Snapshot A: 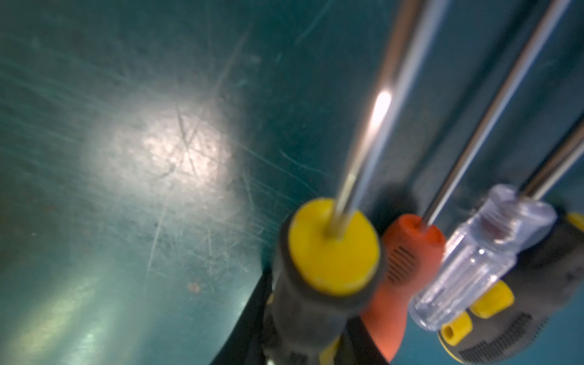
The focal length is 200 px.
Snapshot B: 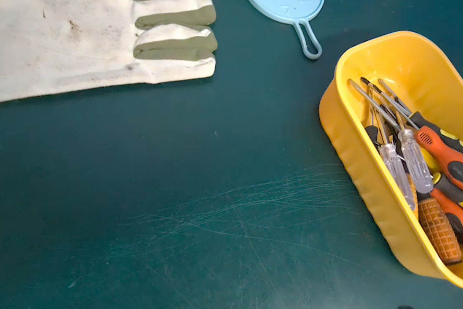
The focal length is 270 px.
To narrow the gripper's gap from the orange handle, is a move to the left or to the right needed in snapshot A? right
